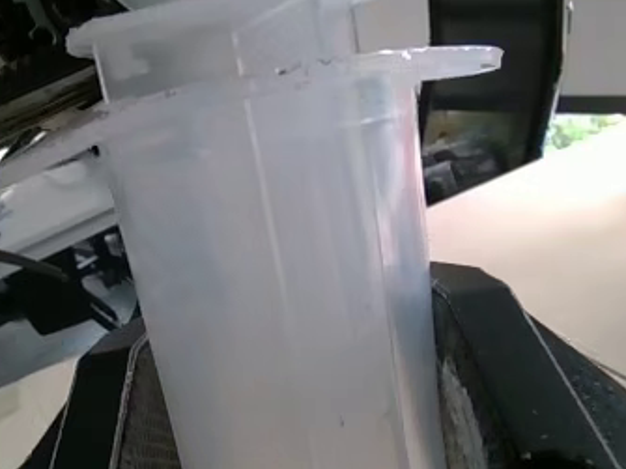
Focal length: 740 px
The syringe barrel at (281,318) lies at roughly 7 cm from the camera.
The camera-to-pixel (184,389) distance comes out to 8 cm.
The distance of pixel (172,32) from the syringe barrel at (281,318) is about 3 cm.
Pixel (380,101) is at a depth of 7 cm.
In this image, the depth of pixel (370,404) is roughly 8 cm.
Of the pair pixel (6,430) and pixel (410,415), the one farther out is pixel (6,430).
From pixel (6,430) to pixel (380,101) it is 55 cm.
